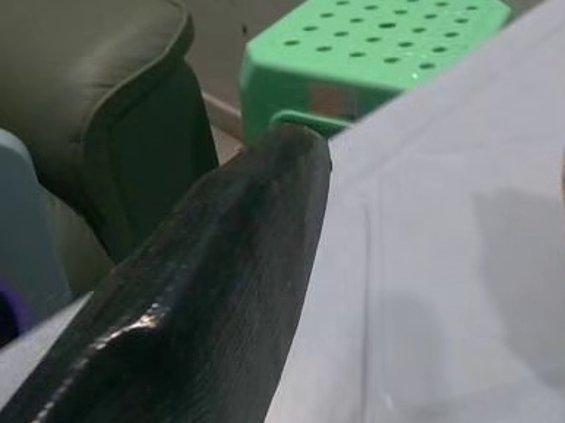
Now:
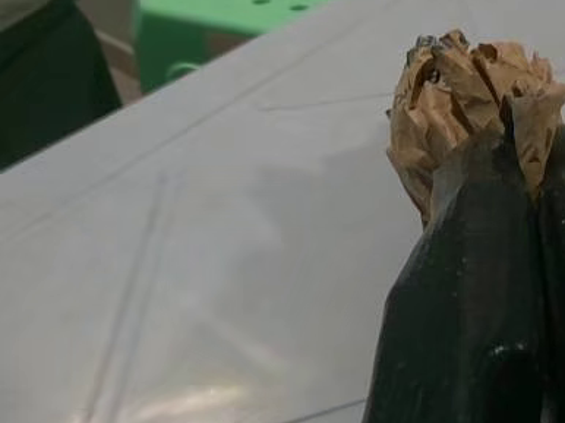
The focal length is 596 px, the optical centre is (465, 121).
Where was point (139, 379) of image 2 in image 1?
[388, 357]
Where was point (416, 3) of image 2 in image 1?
[535, 61]
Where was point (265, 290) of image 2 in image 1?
[467, 294]
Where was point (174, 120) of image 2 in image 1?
[363, 160]
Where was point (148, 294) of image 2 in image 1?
[378, 295]
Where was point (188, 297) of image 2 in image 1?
[409, 298]
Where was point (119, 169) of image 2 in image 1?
[330, 198]
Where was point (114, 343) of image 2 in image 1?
[363, 330]
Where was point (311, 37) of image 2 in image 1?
[454, 91]
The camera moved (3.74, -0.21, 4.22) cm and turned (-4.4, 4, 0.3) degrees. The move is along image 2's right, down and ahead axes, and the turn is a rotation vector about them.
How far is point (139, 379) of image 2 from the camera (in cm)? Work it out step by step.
Same point in image 1: (388, 357)
Lens distortion: small
With the camera's turn undone = (388, 357) rotated by (4.4, -4, -0.3) degrees = (349, 308)
Parallax in x = 349 - 139 = 210 px
Pixels from centre = 349 - 465 = -116 px
Depth = (focal length · move right - pixels from centre · move ahead) / parallax = (596 · 3.74 - (-116) · 4.22) / 210 = (2229.04 - (-489.52)) / 210 = 2718.56 / 210 = 12.9 cm
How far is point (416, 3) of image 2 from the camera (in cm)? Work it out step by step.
Same point in image 1: (535, 61)
Lens distortion: small
With the camera's turn undone = (535, 61) rotated by (4.4, -4, -0.3) degrees = (493, 15)
Parallax in x = 493 - 416 = 77 px
Pixels from centre = 493 - 465 = 28 px
Depth = (focal length · move right - pixels from centre · move ahead) / parallax = (596 · 3.74 - 28 · 4.22) / 77 = (2229.04 - 118.16) / 77 = 2110.88 / 77 = 27.4 cm
